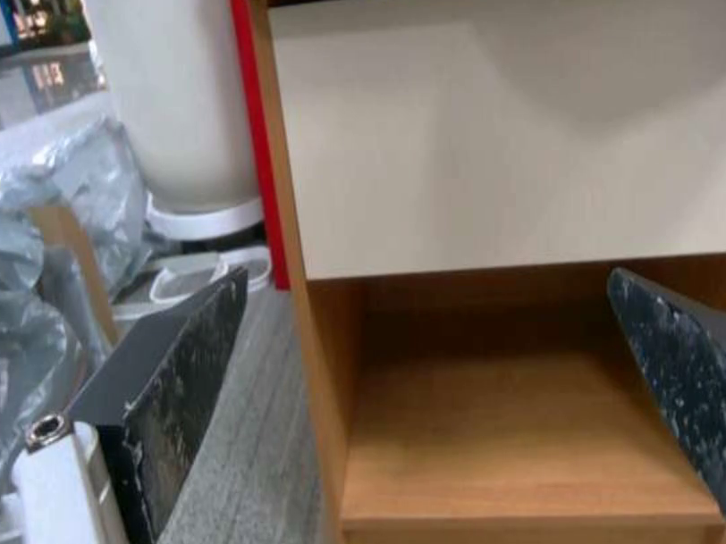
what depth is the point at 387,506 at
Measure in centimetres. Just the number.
44.1
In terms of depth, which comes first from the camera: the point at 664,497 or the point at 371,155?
point at 371,155
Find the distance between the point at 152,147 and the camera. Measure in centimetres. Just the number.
93.9
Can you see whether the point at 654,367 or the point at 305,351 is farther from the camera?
point at 305,351
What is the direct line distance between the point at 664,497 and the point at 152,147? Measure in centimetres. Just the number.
97.8
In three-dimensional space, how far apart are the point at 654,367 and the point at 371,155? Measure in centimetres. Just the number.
22.1
